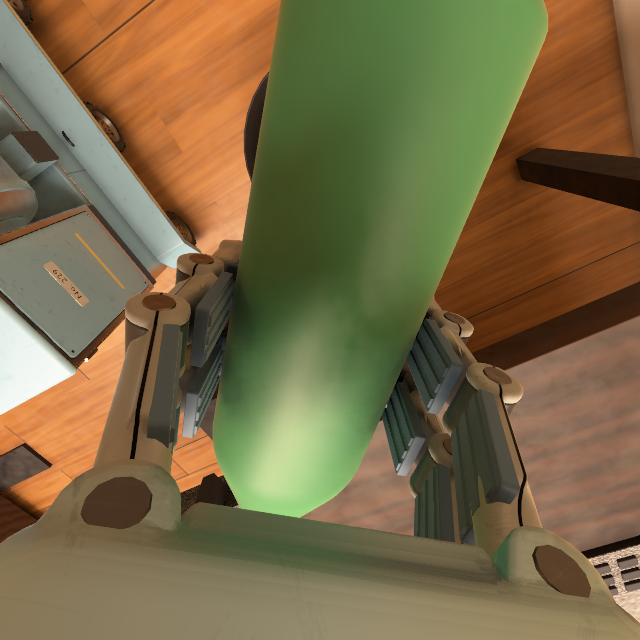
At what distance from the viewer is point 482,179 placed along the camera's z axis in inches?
3.84

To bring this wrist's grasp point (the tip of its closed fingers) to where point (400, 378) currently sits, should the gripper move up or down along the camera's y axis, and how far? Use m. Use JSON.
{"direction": "down", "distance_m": 0.018}

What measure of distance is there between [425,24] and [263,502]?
147 millimetres

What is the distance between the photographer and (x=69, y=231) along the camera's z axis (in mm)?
695

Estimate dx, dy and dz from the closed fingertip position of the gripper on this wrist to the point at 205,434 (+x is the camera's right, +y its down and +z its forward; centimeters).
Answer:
(-44.2, 43.9, 129.0)

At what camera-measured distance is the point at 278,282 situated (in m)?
0.10

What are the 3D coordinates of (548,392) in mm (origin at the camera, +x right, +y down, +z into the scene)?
(256, 81, 416)

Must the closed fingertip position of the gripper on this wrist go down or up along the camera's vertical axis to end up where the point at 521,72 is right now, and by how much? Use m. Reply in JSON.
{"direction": "up", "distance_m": 0.060}

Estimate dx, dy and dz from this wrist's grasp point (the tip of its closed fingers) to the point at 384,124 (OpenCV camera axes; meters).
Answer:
(0.015, -0.046, -0.071)

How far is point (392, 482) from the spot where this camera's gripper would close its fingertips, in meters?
0.41

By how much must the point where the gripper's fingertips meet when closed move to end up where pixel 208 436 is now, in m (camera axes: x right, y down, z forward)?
(-0.432, 0.448, 1.295)

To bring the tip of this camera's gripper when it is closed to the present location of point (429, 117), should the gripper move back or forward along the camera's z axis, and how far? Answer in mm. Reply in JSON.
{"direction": "back", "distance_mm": 71}

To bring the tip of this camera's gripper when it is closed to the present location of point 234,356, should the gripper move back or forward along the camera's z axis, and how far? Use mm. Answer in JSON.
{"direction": "back", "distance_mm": 26}

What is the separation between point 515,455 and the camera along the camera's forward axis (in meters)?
0.08

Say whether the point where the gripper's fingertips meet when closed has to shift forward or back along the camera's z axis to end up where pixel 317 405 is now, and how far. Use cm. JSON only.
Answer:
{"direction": "back", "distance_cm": 3.5}

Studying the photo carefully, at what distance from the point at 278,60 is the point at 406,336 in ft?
0.26

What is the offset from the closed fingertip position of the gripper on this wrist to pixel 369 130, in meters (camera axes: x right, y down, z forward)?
(0.012, -0.045, -0.070)

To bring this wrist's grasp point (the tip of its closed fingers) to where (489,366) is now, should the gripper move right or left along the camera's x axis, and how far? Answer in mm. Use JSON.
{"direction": "right", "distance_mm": 50}

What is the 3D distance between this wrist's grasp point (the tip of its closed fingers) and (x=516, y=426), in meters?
0.39

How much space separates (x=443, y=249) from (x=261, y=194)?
5.1 centimetres
